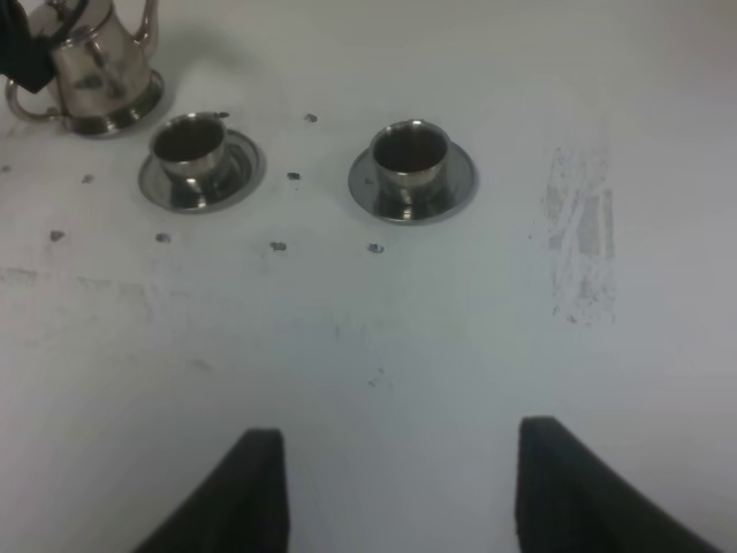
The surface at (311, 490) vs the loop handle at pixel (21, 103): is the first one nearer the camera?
yes
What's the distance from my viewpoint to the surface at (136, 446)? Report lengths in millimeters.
112 millimeters
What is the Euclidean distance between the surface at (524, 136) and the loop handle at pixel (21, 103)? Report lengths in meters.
0.452 meters
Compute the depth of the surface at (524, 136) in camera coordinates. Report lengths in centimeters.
55.4 centimeters
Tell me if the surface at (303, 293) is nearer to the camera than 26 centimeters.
no
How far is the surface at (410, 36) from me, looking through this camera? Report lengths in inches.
26.0 inches
